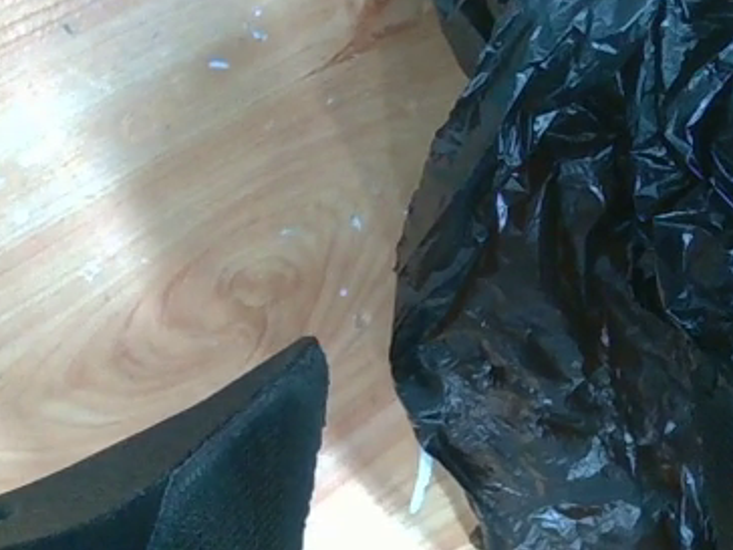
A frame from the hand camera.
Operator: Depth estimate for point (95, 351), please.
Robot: ~18 cm
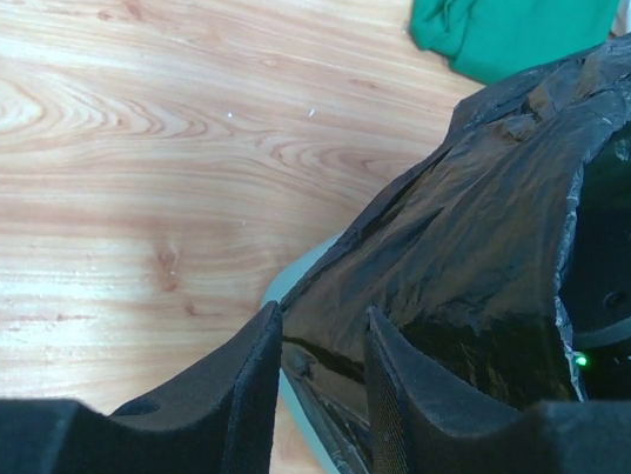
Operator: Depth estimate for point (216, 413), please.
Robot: ~7 cm
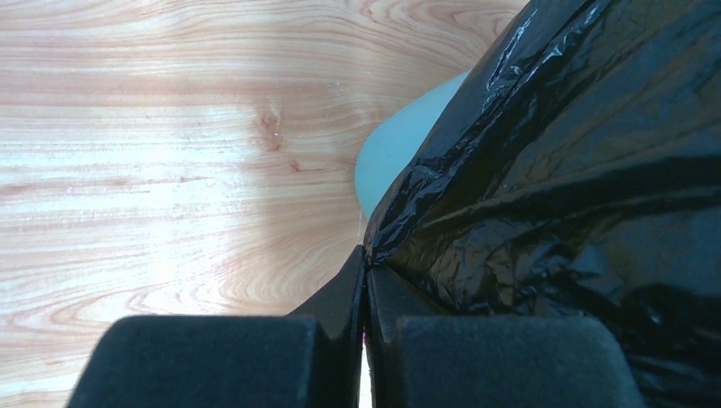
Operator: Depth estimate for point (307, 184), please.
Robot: ~27 cm
